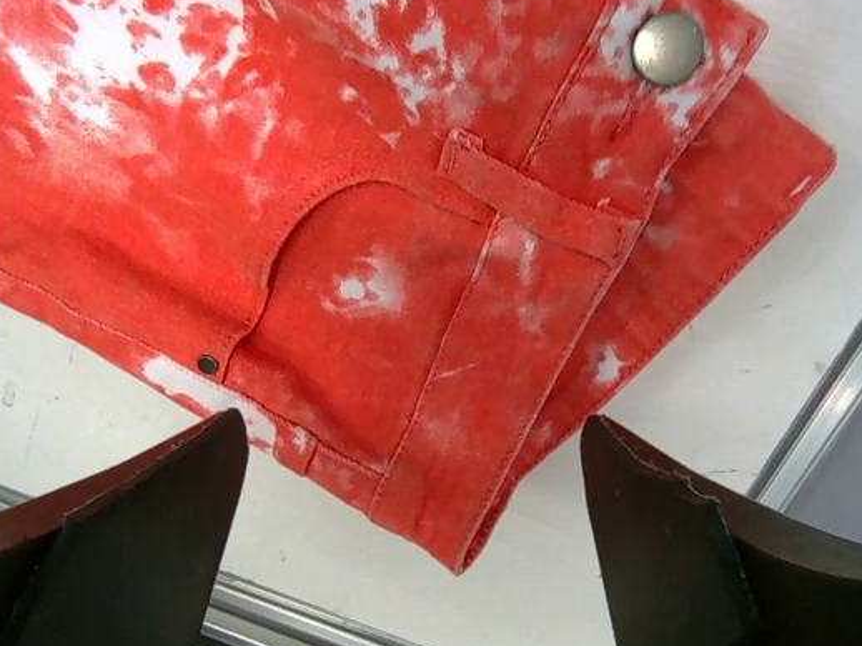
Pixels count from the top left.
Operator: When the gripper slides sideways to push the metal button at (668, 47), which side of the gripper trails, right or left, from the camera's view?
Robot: left
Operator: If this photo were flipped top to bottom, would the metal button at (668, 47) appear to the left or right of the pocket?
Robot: right
